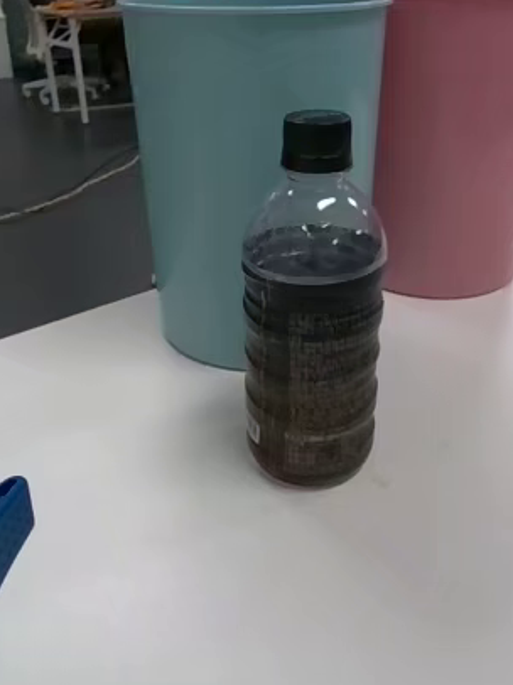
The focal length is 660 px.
- Tell me how far into the scene the point at <91, 71> sits, measured from the camera. I need it in cm. No need to be exact. Write numbers in words.
- Five hundred thirteen centimetres.
- How far is the bottle at <313, 301> from where the picture was taken? I need it in cm. No need to be exact. Write numbers in words.
- Twenty-nine centimetres.
- Compared with the point at <453, 429>, is the point at <345, 382> closer to the camera? Write 1 for yes and 0 for no.
- 1
- Say the depth of the point at <476, 596>. I need it in cm. No need to be exact. Write numbers in words.
- Twenty-eight centimetres.
- Taking depth into account, what's the distance between the point at <402, 638> and the bottle at <313, 301>? I need it in cm. No need to be exact. Write numbers in words.
- Fourteen centimetres.
- So how far away from us is the point at <154, 429> in this picture? I need it in cm. No need to be exact. Write numbers in words.
- Thirty-nine centimetres.
